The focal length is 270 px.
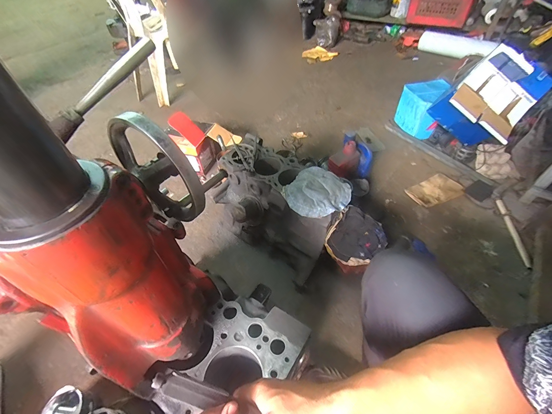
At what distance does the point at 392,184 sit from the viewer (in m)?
1.127

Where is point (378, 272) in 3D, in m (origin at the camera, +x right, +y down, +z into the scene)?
(0.153, 0.098, 0.400)

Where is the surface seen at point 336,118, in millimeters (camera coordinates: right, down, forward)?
(338, -496, 1493)

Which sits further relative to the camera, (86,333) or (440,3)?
(440,3)

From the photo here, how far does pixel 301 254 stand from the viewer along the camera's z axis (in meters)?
0.839

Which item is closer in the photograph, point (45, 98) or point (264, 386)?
point (264, 386)

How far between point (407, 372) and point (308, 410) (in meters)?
0.117

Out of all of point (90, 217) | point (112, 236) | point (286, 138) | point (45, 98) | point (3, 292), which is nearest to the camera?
point (90, 217)

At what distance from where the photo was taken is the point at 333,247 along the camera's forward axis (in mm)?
738

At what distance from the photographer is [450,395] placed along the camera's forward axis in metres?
0.290

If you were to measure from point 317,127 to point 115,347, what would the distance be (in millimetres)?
1335

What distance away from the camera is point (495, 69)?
3.102ft

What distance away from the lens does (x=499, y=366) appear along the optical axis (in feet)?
0.913

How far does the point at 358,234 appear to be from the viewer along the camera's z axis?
744 millimetres

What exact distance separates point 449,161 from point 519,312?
2.139ft

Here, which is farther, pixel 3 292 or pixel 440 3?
pixel 440 3

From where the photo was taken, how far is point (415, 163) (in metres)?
1.218

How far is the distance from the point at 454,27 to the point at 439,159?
1.411 metres

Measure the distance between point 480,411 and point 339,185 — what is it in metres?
0.540

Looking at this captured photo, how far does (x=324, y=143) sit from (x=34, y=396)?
1.357 m

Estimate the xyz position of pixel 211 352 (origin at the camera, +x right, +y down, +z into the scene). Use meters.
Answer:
(-0.109, 0.247, 0.454)

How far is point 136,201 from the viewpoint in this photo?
0.245m

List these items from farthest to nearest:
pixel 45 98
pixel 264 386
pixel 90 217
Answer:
pixel 45 98
pixel 264 386
pixel 90 217
